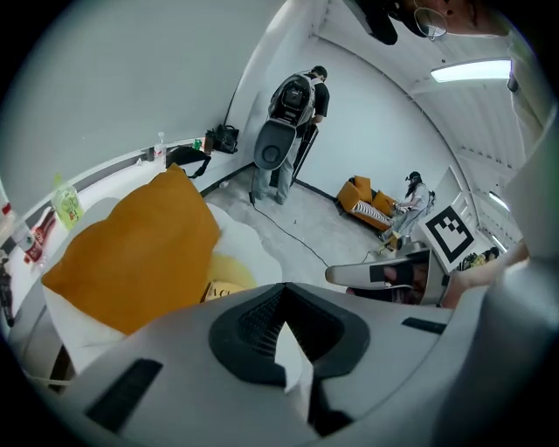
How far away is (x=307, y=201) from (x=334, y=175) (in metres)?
0.895

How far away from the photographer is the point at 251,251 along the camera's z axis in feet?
2.130

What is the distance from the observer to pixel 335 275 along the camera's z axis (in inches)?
5.57

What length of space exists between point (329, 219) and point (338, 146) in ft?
4.462

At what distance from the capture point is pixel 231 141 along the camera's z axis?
116.6 centimetres

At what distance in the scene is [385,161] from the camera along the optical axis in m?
2.031

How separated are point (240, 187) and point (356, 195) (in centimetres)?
181.0

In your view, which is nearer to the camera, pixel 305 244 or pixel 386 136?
pixel 305 244

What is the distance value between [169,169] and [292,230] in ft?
3.707

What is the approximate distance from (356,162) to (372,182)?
0.545 m

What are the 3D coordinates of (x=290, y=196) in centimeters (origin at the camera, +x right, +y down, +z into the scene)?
(13.6, -39.0, 192.9)

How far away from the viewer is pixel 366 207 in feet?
6.739

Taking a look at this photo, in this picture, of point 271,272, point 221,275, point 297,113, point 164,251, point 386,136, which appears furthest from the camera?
point 386,136

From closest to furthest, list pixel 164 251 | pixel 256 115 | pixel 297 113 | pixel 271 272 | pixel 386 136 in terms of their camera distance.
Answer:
pixel 164 251 → pixel 271 272 → pixel 297 113 → pixel 256 115 → pixel 386 136

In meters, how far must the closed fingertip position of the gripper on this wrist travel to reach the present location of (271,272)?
0.561

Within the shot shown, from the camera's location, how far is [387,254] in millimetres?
1883

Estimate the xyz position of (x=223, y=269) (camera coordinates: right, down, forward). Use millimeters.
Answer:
(-246, 196, 518)

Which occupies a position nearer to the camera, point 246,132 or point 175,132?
point 175,132

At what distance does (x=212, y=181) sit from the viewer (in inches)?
46.94

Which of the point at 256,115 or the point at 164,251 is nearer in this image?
the point at 164,251

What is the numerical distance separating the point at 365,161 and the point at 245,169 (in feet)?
7.173

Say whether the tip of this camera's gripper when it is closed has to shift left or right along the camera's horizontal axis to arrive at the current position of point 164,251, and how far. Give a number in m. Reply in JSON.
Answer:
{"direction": "left", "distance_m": 0.294}

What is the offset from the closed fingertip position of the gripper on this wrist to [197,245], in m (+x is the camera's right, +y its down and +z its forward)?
(-0.278, 0.020, 0.275)

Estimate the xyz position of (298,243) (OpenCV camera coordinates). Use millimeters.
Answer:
(161, 189, 1232)

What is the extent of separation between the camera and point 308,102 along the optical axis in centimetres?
85.7

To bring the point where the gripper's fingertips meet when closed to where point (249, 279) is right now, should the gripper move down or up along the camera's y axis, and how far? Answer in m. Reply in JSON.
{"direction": "down", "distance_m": 0.194}

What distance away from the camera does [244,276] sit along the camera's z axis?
0.545 meters
